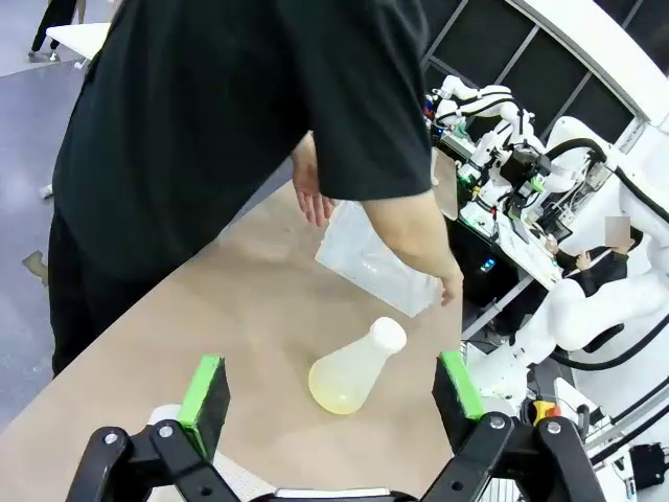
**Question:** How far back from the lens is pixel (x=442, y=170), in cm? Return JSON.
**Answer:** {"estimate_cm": 239}

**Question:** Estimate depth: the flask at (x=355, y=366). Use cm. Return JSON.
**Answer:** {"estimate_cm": 52}

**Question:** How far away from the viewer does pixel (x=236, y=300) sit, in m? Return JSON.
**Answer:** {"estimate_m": 0.64}

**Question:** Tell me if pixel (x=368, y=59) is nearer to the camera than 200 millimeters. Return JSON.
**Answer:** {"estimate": false}

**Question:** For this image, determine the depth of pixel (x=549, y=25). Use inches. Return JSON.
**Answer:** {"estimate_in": 136}

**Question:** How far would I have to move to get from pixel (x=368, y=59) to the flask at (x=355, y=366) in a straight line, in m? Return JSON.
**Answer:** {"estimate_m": 0.40}

